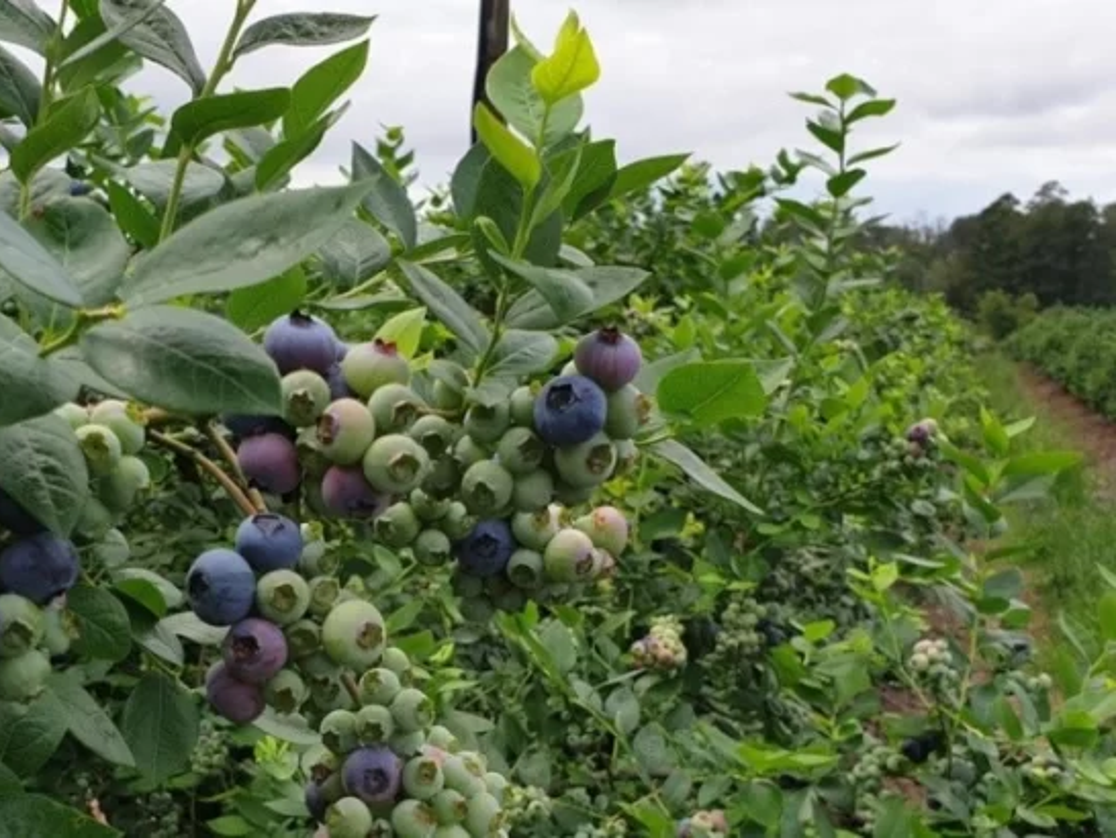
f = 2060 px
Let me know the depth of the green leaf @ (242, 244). That's 0.343 metres.
